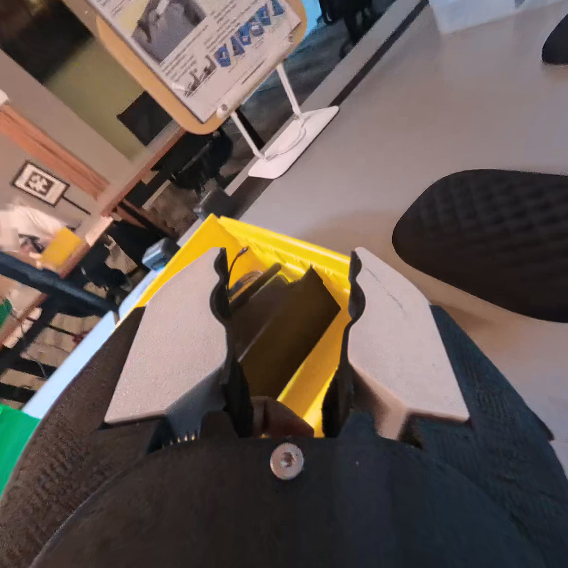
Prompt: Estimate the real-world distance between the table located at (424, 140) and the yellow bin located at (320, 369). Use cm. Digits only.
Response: 34.3

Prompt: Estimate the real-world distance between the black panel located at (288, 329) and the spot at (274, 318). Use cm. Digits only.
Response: 2.4

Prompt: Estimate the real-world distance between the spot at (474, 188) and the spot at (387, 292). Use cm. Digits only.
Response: 24.9

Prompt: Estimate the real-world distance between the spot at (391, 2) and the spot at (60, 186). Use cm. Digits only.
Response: 389.5

